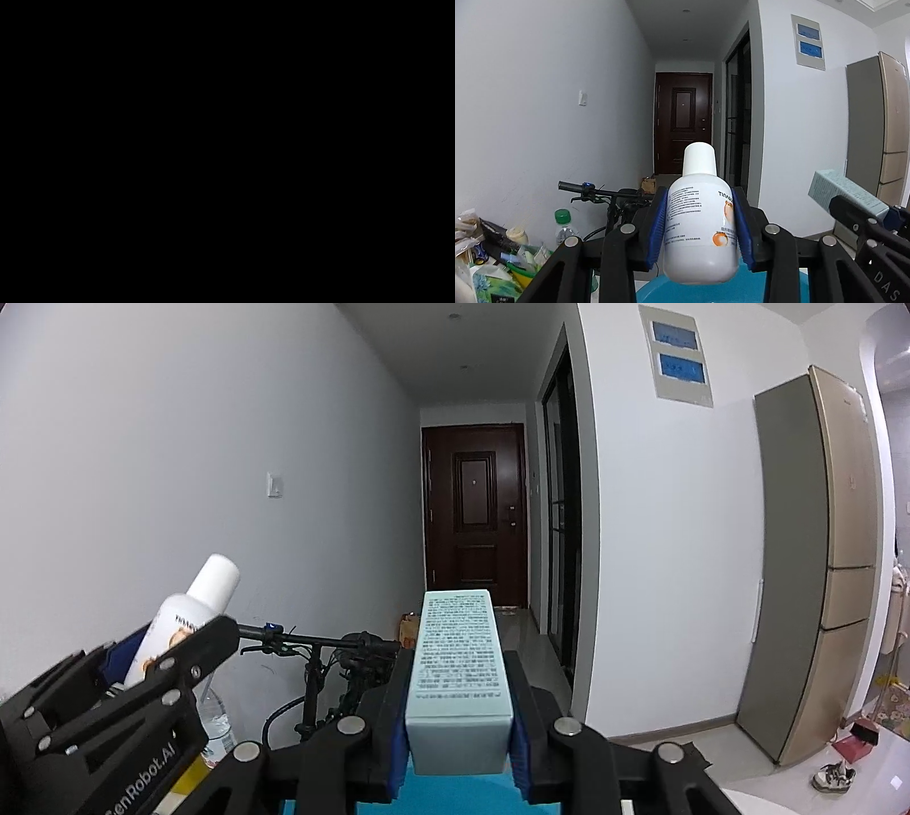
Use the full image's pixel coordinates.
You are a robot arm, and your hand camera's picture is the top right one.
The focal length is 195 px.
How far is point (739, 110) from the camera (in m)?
2.472
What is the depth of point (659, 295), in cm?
25.5
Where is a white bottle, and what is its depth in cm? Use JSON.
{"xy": [700, 222], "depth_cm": 8.2}
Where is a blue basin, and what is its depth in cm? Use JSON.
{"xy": [747, 297], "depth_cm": 29.8}
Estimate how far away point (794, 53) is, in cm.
136.8
